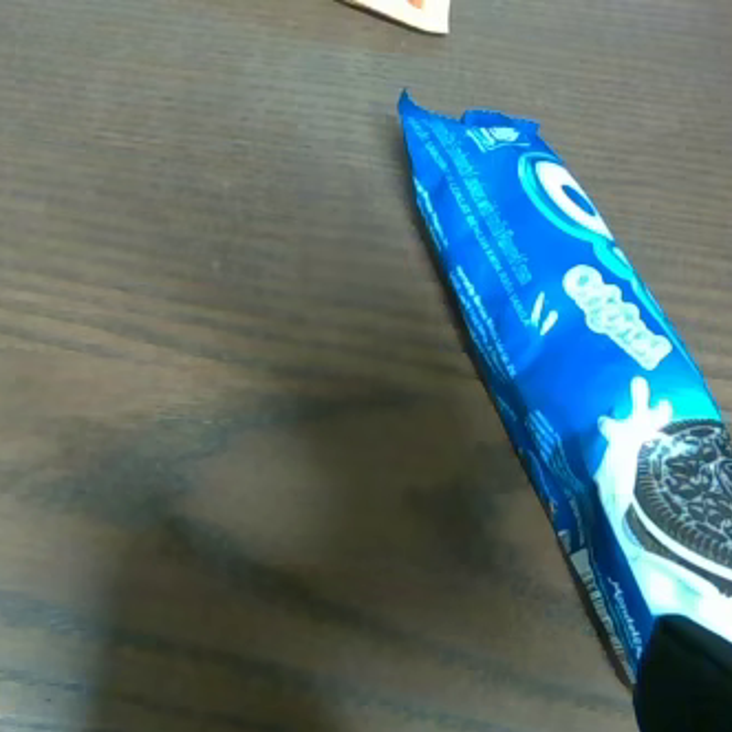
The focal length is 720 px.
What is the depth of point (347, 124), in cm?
24.4
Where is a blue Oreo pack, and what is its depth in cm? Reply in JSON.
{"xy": [673, 543], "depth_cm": 15.6}
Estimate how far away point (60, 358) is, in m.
0.21
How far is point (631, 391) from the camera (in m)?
0.17
